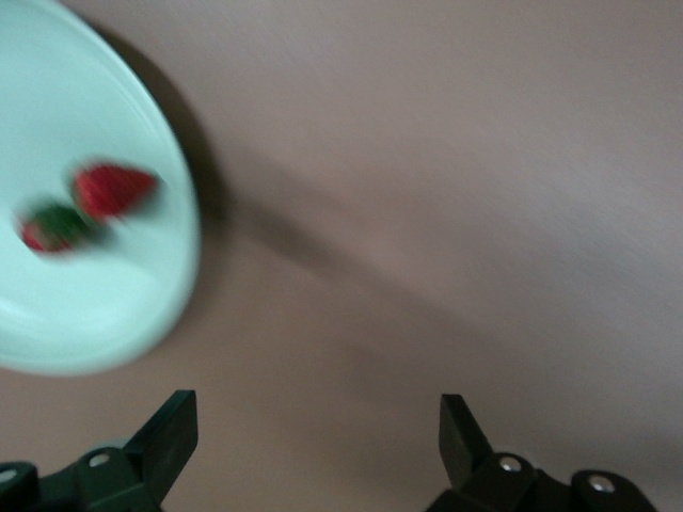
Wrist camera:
Input: Aligning with the red strawberry at x=108, y=189. Lateral correction? Vertical correction, in millimetres? Format: JSON Count right and up as positive.
Output: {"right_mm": -102, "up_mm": 93}
Input: What's the lateral misalignment of the pale mint-green round plate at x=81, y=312 relative to the jaws, in millimetres? Format: JSON Use signs: + is right.
Output: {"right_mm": -148}
Input: Project the fingertip-to-red strawberry at x=108, y=189 vector onto the approach axis: how long is it, in millimetres? Format: JSON
Output: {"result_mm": 38}
Input: Does the TCP fall short of the pale mint-green round plate after 180 mm along its heading? Format: JSON
Output: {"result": false}
